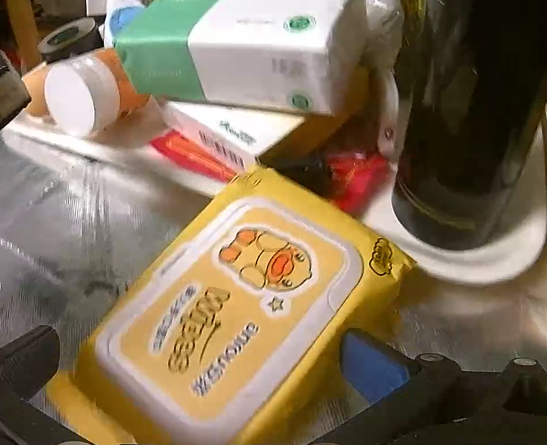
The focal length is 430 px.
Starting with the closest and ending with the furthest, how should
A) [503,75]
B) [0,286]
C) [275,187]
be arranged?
[503,75] → [275,187] → [0,286]

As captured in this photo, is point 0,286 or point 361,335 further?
point 0,286

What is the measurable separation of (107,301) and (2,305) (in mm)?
64

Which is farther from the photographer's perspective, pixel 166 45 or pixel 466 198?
pixel 166 45

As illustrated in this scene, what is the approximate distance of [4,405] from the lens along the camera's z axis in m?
0.060

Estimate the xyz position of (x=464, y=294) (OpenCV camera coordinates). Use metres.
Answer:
(0.095, 0.034, 0.196)

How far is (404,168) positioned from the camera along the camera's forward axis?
211 millimetres

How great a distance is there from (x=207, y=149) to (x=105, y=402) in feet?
0.533

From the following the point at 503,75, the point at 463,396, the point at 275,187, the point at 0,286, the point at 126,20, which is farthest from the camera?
the point at 126,20

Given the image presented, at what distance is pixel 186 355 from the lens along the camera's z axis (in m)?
0.133

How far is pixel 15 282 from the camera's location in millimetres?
206

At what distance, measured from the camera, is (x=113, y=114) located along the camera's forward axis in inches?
10.24

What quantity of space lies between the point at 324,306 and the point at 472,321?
0.091 metres

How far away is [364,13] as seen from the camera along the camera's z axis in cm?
22.3

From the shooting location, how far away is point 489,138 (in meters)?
0.165

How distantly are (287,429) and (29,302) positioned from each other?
5.90 inches

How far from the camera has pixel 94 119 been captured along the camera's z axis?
0.249 meters

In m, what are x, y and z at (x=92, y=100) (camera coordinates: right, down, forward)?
(-0.109, -0.076, 0.241)

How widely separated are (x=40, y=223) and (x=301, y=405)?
193mm

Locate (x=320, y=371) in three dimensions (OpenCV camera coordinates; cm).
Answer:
(1.7, 4.9, 13.7)

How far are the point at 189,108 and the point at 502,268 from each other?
0.192 metres

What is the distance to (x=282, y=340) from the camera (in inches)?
5.38

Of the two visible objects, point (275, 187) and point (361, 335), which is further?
point (275, 187)
